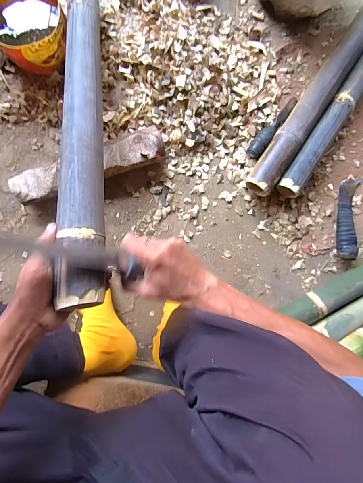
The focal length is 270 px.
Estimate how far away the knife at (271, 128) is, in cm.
64.3
